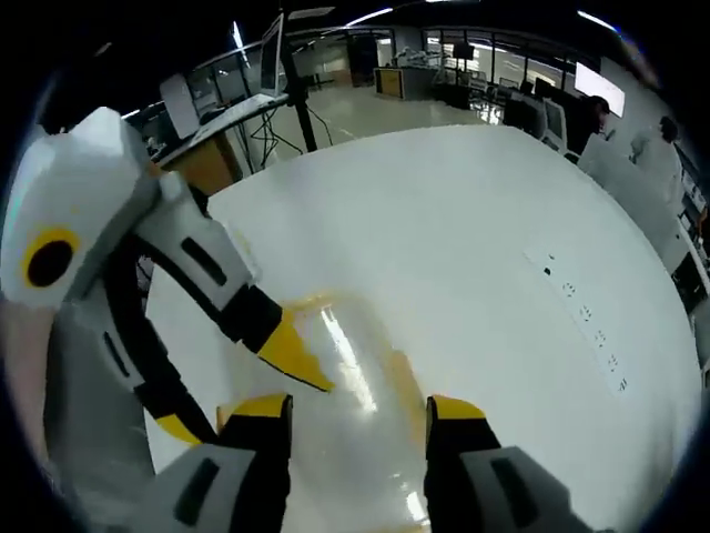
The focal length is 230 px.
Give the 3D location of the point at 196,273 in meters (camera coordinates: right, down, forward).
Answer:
(-0.067, -0.004, 0.081)

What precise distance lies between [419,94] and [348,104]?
4.318 feet

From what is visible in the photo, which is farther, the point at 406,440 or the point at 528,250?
the point at 528,250

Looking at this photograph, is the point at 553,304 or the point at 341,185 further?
the point at 341,185

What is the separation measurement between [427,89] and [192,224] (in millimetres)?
4747

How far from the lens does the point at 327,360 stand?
215mm

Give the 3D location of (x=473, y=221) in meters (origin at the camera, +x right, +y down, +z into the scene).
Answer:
(0.168, -0.089, 0.299)

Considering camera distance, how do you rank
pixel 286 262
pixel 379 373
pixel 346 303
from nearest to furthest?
pixel 379 373 → pixel 346 303 → pixel 286 262

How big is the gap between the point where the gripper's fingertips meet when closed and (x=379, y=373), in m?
0.080

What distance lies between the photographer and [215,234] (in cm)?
8.5

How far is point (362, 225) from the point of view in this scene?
312 mm

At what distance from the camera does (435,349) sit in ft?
0.684

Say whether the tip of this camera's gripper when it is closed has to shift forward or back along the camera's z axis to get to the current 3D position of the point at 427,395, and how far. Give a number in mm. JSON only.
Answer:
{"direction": "forward", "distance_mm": 57}

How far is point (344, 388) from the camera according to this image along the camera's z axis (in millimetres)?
198

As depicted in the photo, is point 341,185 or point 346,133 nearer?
point 341,185

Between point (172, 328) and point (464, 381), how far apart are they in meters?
0.371

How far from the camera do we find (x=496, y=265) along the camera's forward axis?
253mm

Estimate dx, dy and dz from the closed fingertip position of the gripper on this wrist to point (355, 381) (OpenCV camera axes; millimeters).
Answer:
(-13, 34, 73)

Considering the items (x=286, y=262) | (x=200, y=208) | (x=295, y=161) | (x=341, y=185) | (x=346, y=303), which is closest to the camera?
(x=200, y=208)

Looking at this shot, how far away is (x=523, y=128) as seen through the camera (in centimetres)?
212.6

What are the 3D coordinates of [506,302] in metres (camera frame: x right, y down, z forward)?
(0.168, 0.022, 0.224)

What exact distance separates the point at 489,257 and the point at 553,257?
0.385 feet

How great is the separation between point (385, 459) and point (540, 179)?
1.944 feet

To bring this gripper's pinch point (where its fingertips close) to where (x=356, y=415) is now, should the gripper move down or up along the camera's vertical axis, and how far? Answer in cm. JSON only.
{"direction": "down", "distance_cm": 6.1}

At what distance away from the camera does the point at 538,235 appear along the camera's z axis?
274 mm

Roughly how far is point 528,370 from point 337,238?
279 millimetres

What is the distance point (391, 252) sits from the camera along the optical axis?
0.921 feet
